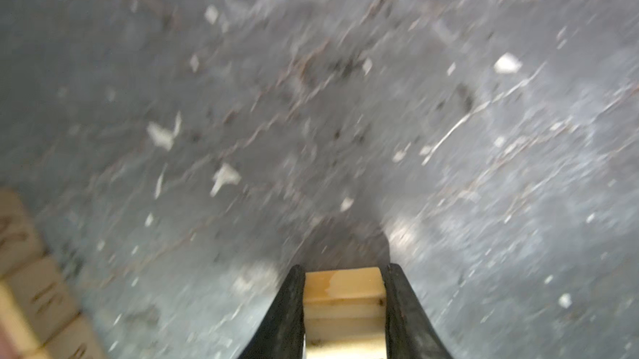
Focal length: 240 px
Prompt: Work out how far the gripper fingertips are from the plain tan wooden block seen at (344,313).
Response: roughly 14 mm

